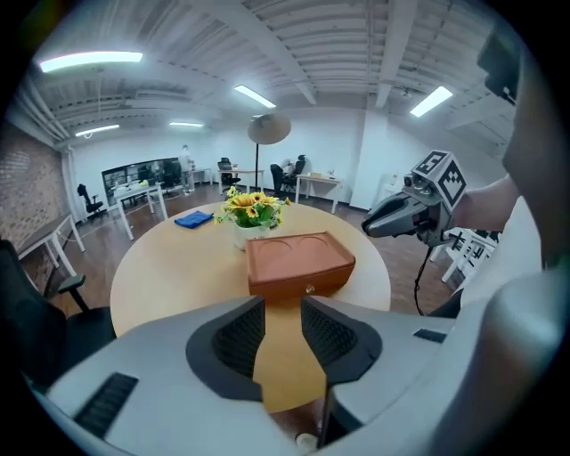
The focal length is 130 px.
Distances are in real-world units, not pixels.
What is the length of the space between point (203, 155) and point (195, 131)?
98.6 cm

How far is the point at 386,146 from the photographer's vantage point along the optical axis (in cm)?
238.9

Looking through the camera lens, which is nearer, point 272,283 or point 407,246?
point 272,283

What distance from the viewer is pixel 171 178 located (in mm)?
3513

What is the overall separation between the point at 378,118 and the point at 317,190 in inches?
91.04

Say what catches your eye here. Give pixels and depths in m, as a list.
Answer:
- box (298,263): 0.276 m

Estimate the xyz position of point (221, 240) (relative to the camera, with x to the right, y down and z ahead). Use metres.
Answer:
(-0.222, 0.054, 0.436)

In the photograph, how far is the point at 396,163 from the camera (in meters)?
2.426

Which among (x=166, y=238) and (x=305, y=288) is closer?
(x=305, y=288)

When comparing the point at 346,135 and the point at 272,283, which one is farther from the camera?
the point at 346,135

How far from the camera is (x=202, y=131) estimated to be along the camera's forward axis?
4026 millimetres

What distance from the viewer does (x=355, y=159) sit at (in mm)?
2830

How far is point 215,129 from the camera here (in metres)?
3.941

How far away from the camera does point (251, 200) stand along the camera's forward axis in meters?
0.359

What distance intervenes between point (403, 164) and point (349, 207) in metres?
1.702

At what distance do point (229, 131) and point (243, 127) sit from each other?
618mm

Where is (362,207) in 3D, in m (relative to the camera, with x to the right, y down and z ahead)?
(1.908, -0.449, 3.038)

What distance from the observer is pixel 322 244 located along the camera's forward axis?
0.337 m
